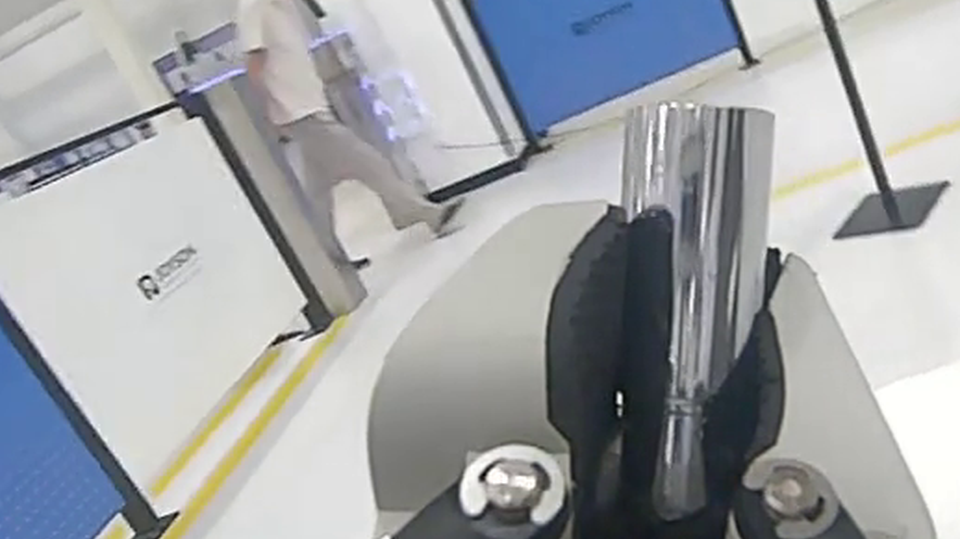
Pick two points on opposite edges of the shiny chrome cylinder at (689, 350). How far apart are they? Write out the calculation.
True size ≈ 4.9 cm
Opposite edges: (682, 516), (700, 103)
Size in the image = √((700 - 682)² + (516 - 103)²) = 413 px
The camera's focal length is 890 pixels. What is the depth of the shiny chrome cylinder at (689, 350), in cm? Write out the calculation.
Depth = focal length × true size / size in the image = 890 × 4.9 / 413 = 10.6 cm
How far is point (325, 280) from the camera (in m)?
4.107
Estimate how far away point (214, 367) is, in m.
3.349
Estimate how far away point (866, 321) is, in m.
2.142
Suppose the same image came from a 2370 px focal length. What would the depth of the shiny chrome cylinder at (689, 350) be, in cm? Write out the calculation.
Depth = focal length × true size / size in the image = 2370 × 4.9 / 413 = 28.1 cm
